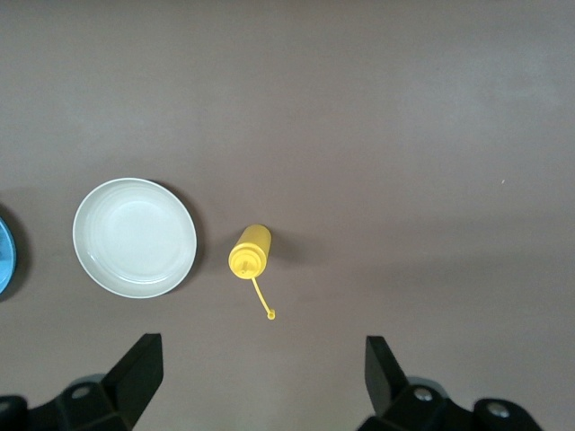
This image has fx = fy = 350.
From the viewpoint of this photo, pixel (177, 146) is 551 millimetres away.
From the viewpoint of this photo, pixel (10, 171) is 560 millimetres away.
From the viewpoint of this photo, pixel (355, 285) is 590 millimetres away.
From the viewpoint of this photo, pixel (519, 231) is 573 millimetres away.
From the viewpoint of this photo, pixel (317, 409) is 637 millimetres away.
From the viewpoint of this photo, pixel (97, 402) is 102 millimetres away.
